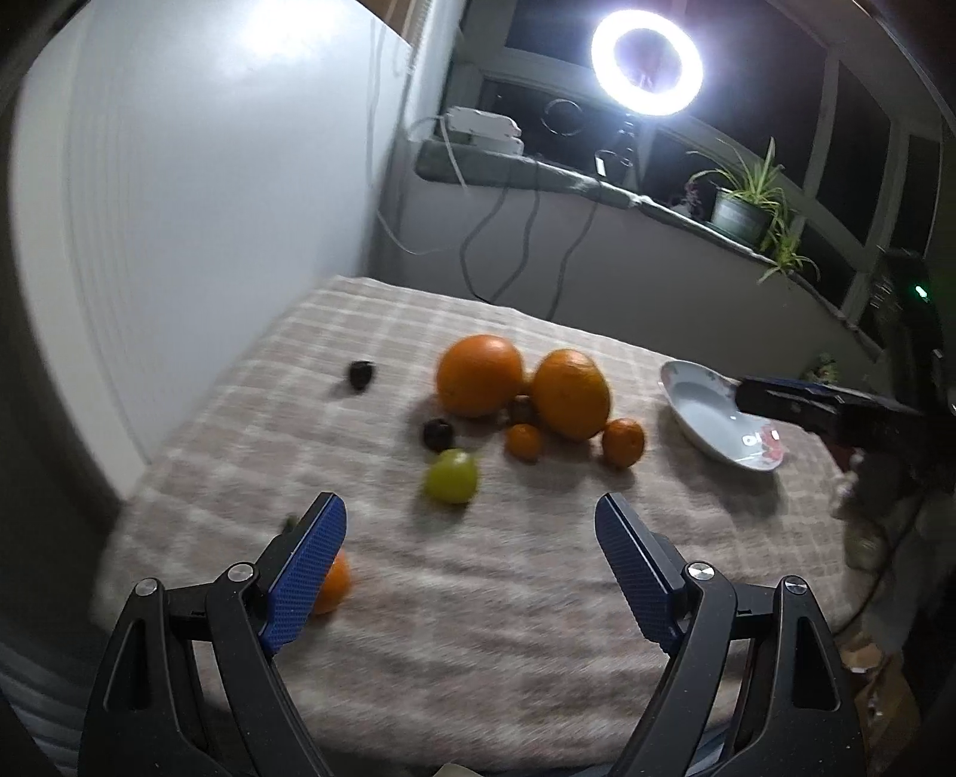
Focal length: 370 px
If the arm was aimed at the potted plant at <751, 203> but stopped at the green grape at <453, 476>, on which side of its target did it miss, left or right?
left
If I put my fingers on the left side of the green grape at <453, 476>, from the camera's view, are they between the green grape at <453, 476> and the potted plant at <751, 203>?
no
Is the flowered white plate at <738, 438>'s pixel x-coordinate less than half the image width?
no
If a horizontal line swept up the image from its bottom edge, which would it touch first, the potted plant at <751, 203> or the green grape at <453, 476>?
the green grape
